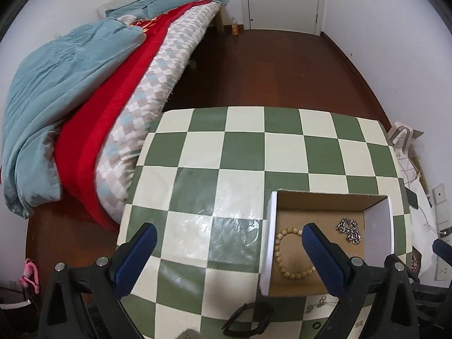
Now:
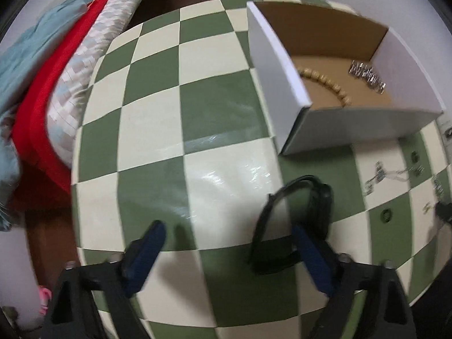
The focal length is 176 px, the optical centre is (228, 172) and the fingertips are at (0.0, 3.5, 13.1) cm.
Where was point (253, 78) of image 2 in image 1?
[262, 228]
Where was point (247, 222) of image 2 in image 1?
[229, 310]
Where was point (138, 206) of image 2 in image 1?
[171, 285]
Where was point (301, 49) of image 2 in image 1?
[303, 209]
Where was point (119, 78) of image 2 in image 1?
[166, 181]
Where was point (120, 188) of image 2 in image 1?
[161, 270]
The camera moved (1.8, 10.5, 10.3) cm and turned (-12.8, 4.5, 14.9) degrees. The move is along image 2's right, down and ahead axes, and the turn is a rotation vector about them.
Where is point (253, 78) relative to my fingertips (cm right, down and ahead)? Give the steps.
In image 1: (262, 228)
Lens distortion: too large to triangulate
Depth: about 15.5 cm
Right of the camera: about 2.5 cm
Down from the camera: about -9.3 cm
Offset = (right, down, depth) - fingertips = (2.5, -9.3, 15.5) - (0.0, 3.5, 13.1) = (2.5, -12.8, 2.4) cm
Would closing now pinch that exact spot? no
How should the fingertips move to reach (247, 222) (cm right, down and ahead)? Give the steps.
In image 1: (229, 310)
Lens distortion: too large to triangulate
Depth: about 13.0 cm
Right of the camera = (x - centre x) * depth / focal length = (247 - 228) * 13.0 / 176 = 1.4 cm
Down from the camera = (y - centre y) * depth / focal length = (222 - 172) * 13.0 / 176 = 3.7 cm
Offset = (right, down, depth) - fingertips = (1.4, 3.7, 13.0) - (0.0, 3.5, 13.1) = (1.4, 0.2, -0.1) cm
Would closing now pinch that exact spot? yes
